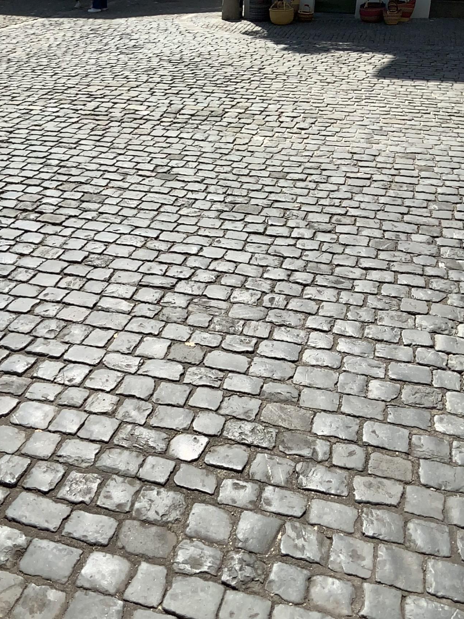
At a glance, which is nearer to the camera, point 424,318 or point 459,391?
point 459,391

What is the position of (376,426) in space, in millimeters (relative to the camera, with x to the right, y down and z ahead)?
(530, 431, 2112)

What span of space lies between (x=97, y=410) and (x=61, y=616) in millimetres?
780

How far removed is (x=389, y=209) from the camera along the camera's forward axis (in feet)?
12.0

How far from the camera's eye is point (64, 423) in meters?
2.12

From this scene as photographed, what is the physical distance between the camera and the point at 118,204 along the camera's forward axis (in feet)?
12.3

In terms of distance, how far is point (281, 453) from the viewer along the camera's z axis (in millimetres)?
2014

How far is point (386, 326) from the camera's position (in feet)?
8.59

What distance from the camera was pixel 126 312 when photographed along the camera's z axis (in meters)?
2.71

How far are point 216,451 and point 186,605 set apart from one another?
564 mm

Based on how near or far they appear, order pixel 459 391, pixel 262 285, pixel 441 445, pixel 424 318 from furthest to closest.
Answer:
pixel 262 285, pixel 424 318, pixel 459 391, pixel 441 445

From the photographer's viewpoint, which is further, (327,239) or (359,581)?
(327,239)

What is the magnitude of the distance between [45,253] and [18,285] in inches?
13.7

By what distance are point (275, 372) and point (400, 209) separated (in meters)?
1.81

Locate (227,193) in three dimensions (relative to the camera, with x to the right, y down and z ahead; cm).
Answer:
(-3, -77, 383)

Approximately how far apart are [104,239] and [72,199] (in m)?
0.68

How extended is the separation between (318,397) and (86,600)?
3.61 ft

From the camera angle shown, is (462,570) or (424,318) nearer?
(462,570)

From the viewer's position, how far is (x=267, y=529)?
176cm

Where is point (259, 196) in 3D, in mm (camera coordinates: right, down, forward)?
(181, -743, 3797)

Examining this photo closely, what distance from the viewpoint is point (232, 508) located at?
1831mm

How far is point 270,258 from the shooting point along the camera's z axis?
3.15 metres

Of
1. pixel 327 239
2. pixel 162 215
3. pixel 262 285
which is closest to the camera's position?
pixel 262 285
